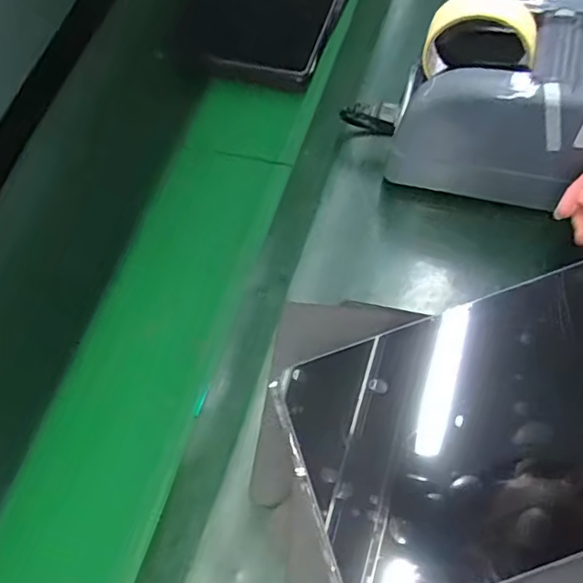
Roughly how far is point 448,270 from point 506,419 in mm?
201

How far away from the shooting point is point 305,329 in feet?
1.398

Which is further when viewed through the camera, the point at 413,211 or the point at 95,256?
the point at 95,256

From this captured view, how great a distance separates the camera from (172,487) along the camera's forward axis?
449 mm

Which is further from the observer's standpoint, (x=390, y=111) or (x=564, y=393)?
(x=390, y=111)

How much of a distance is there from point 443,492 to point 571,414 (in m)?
0.095

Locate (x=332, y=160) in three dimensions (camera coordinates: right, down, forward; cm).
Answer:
(4.4, -13.2, 58.8)

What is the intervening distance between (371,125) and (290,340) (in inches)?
10.49

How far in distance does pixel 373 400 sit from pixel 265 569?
167 millimetres

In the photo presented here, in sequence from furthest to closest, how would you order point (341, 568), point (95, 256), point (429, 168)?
point (95, 256) → point (429, 168) → point (341, 568)

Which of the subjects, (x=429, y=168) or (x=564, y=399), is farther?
(x=429, y=168)

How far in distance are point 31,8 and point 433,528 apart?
3.730 ft

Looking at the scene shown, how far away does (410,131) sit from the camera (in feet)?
1.629

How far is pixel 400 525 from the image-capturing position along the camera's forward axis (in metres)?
0.316

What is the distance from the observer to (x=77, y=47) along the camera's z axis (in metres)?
0.936

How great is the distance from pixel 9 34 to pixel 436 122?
963 millimetres

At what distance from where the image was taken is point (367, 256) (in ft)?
1.731

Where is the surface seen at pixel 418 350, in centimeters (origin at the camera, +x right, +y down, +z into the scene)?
(8.4, 3.9, 36.0)

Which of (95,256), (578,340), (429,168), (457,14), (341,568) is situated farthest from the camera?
(95,256)

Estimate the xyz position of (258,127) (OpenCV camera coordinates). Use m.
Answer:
(-0.033, -0.173, 0.624)

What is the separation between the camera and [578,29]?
0.451 metres

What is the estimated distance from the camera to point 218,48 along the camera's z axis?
0.847m

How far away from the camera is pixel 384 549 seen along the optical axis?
1.021 feet
